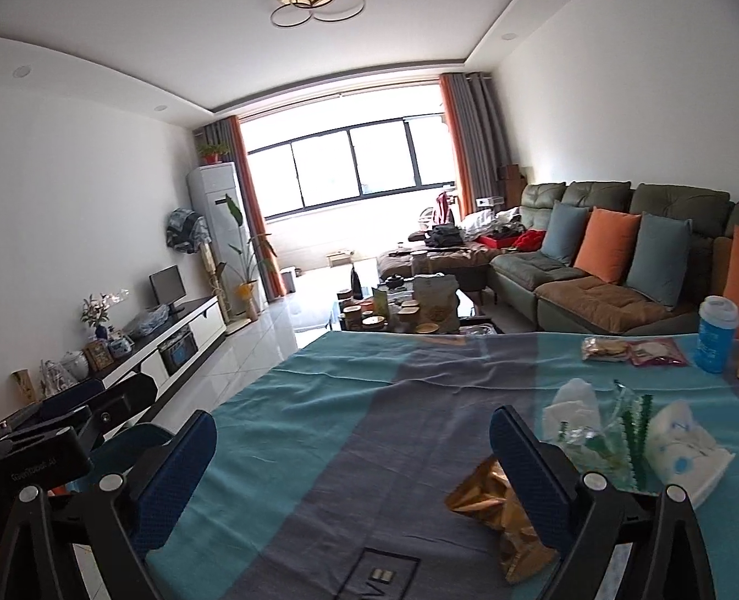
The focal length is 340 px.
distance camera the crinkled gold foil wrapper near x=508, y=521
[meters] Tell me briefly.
The depth is 0.15m.
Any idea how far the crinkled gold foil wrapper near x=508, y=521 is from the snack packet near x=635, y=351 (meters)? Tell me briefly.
Roughly 0.30m in a straight line.
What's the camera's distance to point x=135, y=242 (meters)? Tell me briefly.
2.24m or so.
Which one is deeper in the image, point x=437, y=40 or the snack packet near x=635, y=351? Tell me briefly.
Point x=437, y=40, by depth.
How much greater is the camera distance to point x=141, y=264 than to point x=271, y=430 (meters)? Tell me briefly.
1.97m behind.
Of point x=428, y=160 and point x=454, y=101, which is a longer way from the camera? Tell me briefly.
Point x=428, y=160, it's more distant.
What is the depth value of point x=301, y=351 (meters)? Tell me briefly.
Maybe 0.50m.
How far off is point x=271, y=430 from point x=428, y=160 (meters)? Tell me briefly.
About 5.17m.
